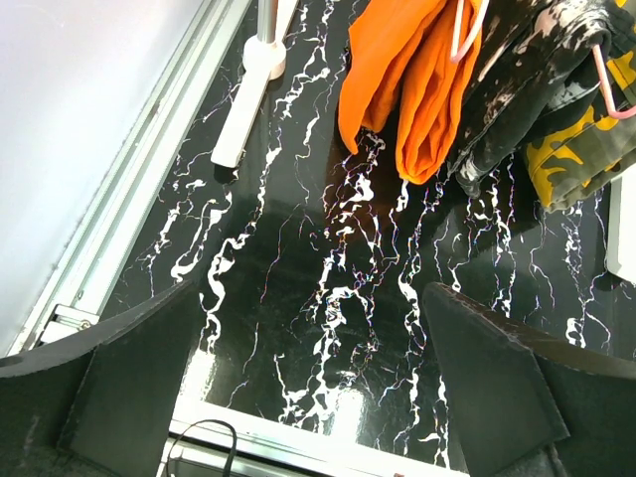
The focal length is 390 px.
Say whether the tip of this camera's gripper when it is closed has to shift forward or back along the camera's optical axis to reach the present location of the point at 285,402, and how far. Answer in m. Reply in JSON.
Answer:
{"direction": "forward", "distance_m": 0.249}

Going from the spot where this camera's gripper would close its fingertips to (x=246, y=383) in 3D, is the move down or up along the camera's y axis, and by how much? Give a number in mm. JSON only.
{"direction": "down", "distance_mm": 127}

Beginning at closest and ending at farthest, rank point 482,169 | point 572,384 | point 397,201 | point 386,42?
point 572,384
point 386,42
point 482,169
point 397,201

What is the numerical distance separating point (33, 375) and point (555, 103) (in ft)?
1.417

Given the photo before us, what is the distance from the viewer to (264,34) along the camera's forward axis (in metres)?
0.491

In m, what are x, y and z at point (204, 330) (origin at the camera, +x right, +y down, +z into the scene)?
(-0.123, 0.094, 0.411)

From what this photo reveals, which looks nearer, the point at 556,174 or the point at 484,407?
the point at 484,407

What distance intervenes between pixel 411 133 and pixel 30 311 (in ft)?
1.486

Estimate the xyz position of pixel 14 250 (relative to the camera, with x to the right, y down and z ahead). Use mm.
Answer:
(-300, 9, 376)

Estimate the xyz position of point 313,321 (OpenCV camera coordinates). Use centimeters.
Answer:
(-0.7, 8.8, 43.2)

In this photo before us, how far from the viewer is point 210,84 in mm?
524

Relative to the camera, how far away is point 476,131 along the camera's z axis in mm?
423

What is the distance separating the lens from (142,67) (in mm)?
503

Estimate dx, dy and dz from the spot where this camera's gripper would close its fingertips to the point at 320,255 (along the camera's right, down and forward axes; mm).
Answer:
(3, -3, 311)

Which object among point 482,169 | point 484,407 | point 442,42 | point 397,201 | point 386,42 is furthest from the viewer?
point 397,201

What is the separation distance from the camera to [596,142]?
1.379 ft

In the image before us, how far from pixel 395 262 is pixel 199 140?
11.40 inches

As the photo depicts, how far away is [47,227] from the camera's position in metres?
0.412

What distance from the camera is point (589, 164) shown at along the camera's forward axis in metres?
0.431

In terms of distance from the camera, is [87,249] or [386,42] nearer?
[386,42]

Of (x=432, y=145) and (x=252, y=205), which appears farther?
(x=252, y=205)

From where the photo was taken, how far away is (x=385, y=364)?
0.427 meters

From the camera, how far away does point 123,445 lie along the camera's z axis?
0.090 meters

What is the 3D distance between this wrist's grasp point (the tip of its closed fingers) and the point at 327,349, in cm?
29.2

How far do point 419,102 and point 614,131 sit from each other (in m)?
0.213

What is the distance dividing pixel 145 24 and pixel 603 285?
677 millimetres
